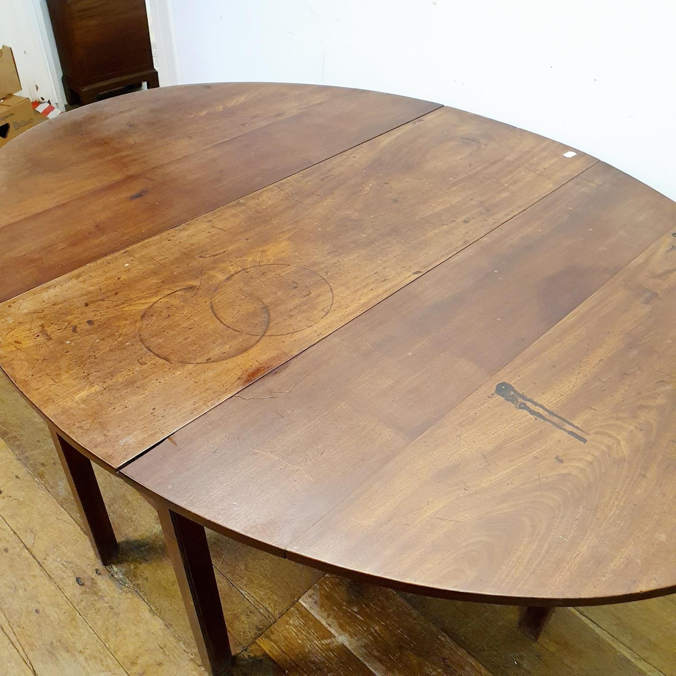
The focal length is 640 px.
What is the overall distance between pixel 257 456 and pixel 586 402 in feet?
1.25

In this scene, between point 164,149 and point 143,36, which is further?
point 143,36

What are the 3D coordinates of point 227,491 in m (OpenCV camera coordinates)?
(-0.11, 0.15, 0.64)

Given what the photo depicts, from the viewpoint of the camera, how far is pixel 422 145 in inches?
48.9

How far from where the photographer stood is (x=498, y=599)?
1.85 ft

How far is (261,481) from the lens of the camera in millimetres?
649

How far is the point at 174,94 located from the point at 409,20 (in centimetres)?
58

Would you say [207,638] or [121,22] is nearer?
[207,638]

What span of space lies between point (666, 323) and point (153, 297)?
0.69m

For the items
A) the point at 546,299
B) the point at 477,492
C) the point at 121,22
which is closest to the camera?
the point at 477,492

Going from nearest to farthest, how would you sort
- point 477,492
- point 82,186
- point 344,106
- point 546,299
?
point 477,492
point 546,299
point 82,186
point 344,106

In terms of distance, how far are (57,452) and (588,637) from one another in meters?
1.02

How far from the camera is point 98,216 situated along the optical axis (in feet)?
3.39

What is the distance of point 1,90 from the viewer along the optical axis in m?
2.66

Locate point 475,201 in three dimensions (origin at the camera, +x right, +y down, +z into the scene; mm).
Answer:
(233, -232, 1084)

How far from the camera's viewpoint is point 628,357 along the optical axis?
0.79 metres

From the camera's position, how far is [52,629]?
120 centimetres

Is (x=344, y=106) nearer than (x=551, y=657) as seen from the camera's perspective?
No

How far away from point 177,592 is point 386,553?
82 centimetres

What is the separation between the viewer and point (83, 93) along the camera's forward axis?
2.85m

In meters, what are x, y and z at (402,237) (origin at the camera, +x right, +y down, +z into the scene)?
(0.10, -0.16, 1.00)

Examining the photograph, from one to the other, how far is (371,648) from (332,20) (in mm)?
1493

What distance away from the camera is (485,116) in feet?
4.74
